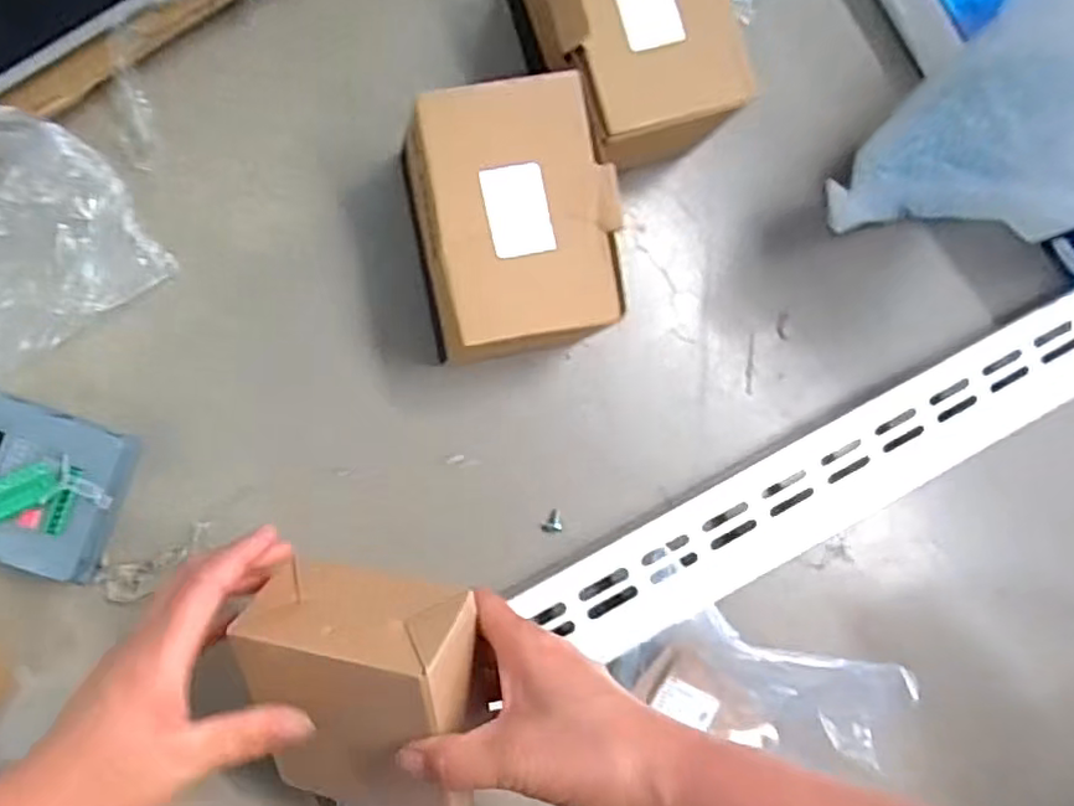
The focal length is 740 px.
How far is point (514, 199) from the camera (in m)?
0.445
